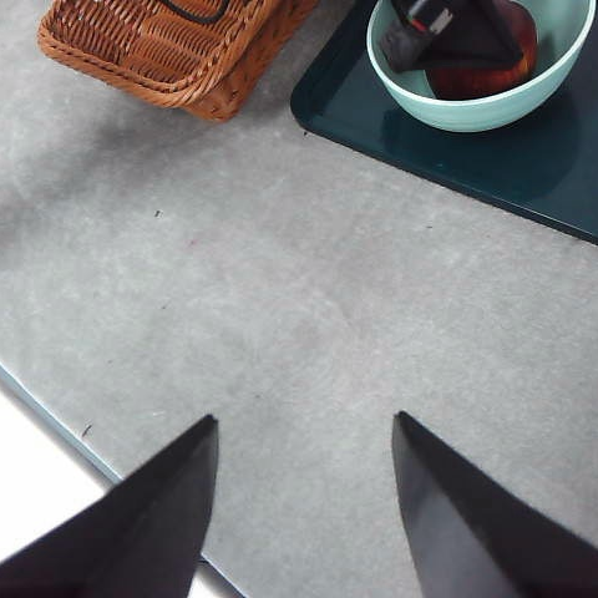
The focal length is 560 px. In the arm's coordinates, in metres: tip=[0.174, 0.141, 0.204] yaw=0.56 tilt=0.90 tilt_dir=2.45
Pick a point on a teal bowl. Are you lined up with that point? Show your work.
Teal bowl: at (562, 19)
Going straight down, the gripper lands at: (436, 517)
Offset right in the image ≈ 0.102 m
Offset up in the image ≈ 0.253 m
Image right, in the arm's axes = (cos(yaw), sin(yaw)) = (cos(0.56), sin(0.56)) = (0.847, 0.531)
Image up, in the arm's axes = (-sin(yaw), cos(yaw)) = (-0.531, 0.847)
Move = offset right · image right + offset up · image up = 0.102 · (0.847, 0.531) + 0.253 · (-0.531, 0.847) = (-0.048, 0.268) m
Goal = tip + move = (0.174, 0.141) + (-0.048, 0.268) = (0.126, 0.409) m
Distance to move = √((-0.048)² + 0.268²) = 0.272 m
Lined up (within 0.02 m)? 0.272 ≥ 0.02, so no
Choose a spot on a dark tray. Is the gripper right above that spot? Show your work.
Dark tray: at (596, 167)
Going straight down, the gripper lands at: (436, 517)
Offset right in the image ≈ 0.106 m
Offset up in the image ≈ 0.177 m
Image right, in the arm's axes = (cos(yaw), sin(yaw)) = (cos(0.56), sin(0.56)) = (0.847, 0.531)
Image up, in the arm's axes = (-sin(yaw), cos(yaw)) = (-0.531, 0.847)
Move = offset right · image right + offset up · image up = 0.106 · (0.847, 0.531) + 0.177 · (-0.531, 0.847) = (-0.004, 0.206) m
Goal = tip + move = (0.174, 0.141) + (-0.004, 0.206) = (0.170, 0.347) m
Distance to move = √((-0.004)² + 0.206²) = 0.206 m
Lined up (within 0.02 m)? 0.206 ≥ 0.02, so no
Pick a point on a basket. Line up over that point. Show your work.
Basket: at (172, 61)
Going straight down, the gripper lands at: (436, 517)
Offset right in the image ≈ -0.173 m
Offset up in the image ≈ 0.348 m
Image right, in the arm's axes = (cos(yaw), sin(yaw)) = (cos(0.56), sin(0.56)) = (0.847, 0.531)
Image up, in the arm's axes = (-sin(yaw), cos(yaw)) = (-0.531, 0.847)
Move = offset right · image right + offset up · image up = -0.173 · (0.847, 0.531) + 0.348 · (-0.531, 0.847) = (-0.331, 0.203) m
Goal = tip + move = (0.174, 0.141) + (-0.331, 0.203) = (-0.157, 0.344) m
Distance to move = √((-0.331)² + 0.203²) = 0.388 m
Already lined up (within 0.02 m)? 0.388 ≥ 0.02, so no
